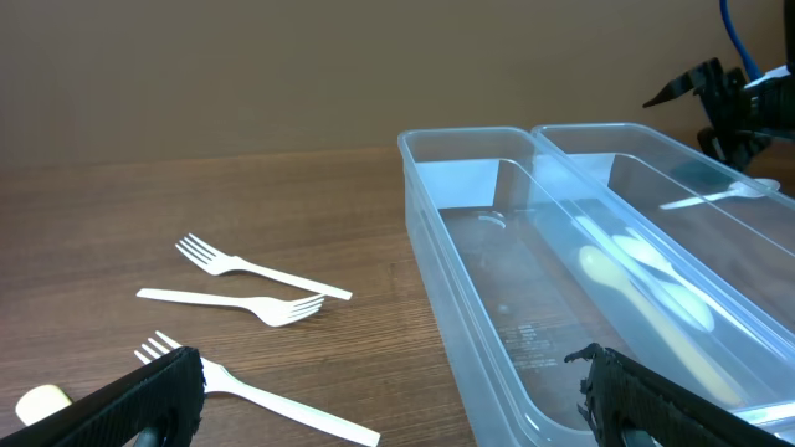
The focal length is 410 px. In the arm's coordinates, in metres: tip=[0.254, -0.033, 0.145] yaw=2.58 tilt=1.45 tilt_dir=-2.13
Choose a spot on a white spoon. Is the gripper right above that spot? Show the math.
White spoon: pixel (738, 190)
Where the gripper would land: below the image
Offset right in the image ≈ 0.277 m
Offset up in the image ≈ 0.228 m
Image right, in the arm's axes = (cos(yaw), sin(yaw)) = (cos(2.58), sin(2.58)) = (-0.846, 0.533)
Image up, in the arm's axes = (-sin(yaw), cos(yaw)) = (-0.533, -0.846)
Move = offset right × image right + offset up × image up = 0.277 × (-0.846, 0.533) + 0.228 × (-0.533, -0.846) = (-0.356, -0.045) m
Goal = tip + move = (0.254, -0.033) + (-0.356, -0.045) = (-0.102, -0.078) m
Distance to move = √((-0.356)² + (-0.045)²) = 0.359 m
Lined up (within 0.02 m)? 0.359 ≥ 0.02, so no
